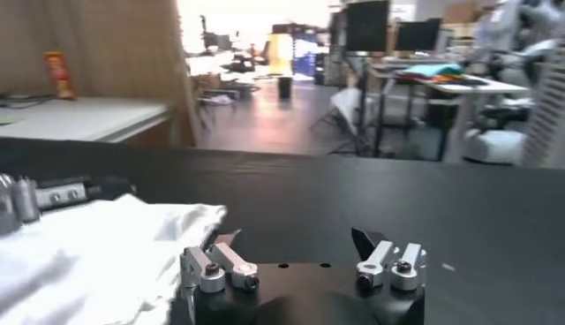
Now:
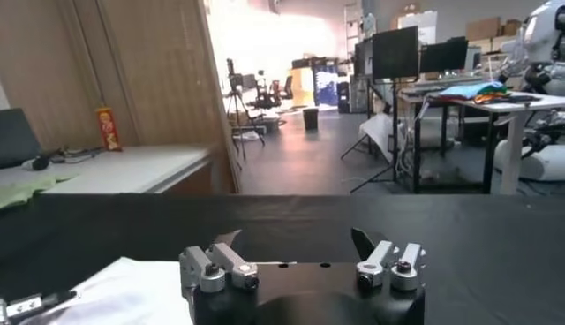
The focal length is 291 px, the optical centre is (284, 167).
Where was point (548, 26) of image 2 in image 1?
[511, 15]
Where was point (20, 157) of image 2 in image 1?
out of view
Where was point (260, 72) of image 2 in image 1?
[237, 34]
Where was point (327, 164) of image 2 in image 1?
[295, 134]
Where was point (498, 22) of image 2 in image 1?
[473, 7]
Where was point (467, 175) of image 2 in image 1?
[425, 153]
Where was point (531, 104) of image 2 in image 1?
[479, 88]
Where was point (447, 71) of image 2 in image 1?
[418, 51]
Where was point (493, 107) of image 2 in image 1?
[446, 87]
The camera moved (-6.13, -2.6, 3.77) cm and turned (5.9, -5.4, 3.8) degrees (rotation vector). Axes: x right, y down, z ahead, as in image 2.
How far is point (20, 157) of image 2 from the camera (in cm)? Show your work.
Match in image 1: out of view, so can't triangulate
Estimated depth: about 131.8 cm
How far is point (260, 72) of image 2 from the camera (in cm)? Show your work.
Match in image 1: (237, 34)
Lens distortion: small
With the camera's turn undone = (237, 34) rotated by (-5.9, 5.4, -3.8) degrees = (259, 72)
Shift in x = 259 - 260 = -1 px, too small to triangulate
Estimated depth: about 614.8 cm
